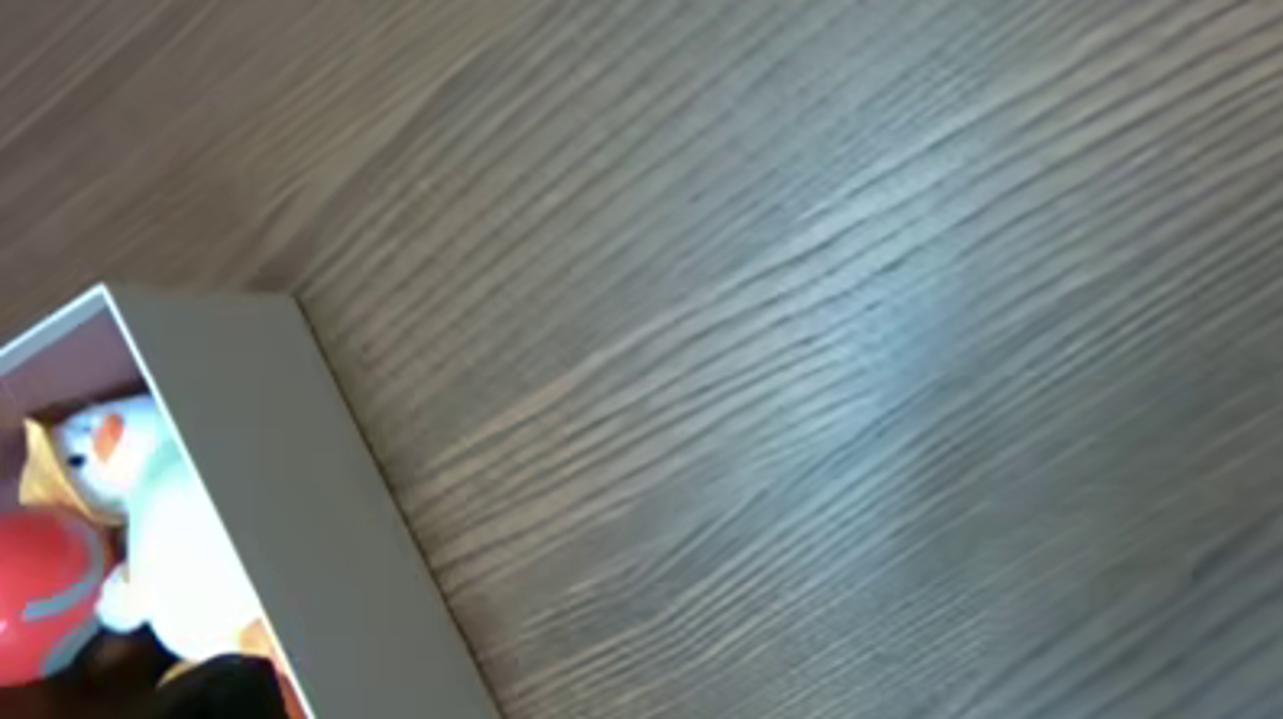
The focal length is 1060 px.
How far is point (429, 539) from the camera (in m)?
0.397
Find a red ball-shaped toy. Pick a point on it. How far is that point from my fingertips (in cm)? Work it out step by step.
Where the fingertips would meet: pixel (765, 718), depth: about 9.5 cm
Red ball-shaped toy: pixel (4, 581), depth: about 33.3 cm
Forward = object depth - fingertip depth = 33.3 - 9.5 = 23.8 cm
Right of the fingertips: about -24.4 cm
Down from the fingertips: about 4.5 cm
Straight-line distance = sqrt(forward^2 + right^2 + down^2) = sqrt(23.8^2 + (-24.4)^2 + 4.5^2) = 34.4 cm
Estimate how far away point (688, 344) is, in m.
0.377
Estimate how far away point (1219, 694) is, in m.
0.339
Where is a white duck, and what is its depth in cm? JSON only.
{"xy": [176, 591], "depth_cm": 33.7}
